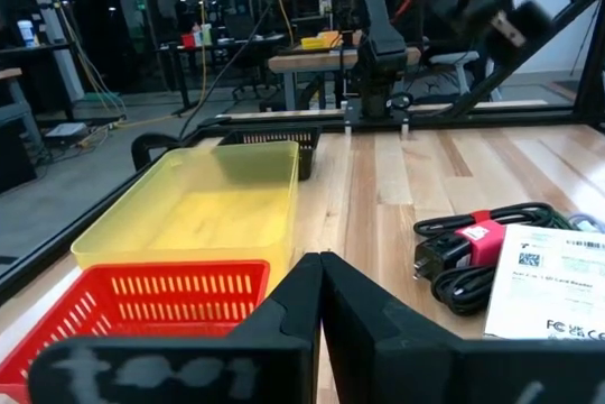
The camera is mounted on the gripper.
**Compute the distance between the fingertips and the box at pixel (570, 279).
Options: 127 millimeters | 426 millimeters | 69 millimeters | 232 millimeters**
232 millimeters

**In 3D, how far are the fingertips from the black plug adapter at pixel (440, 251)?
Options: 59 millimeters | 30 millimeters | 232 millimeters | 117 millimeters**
232 millimeters

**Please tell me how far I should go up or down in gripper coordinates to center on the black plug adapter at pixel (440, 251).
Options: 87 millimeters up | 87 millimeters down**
87 millimeters down

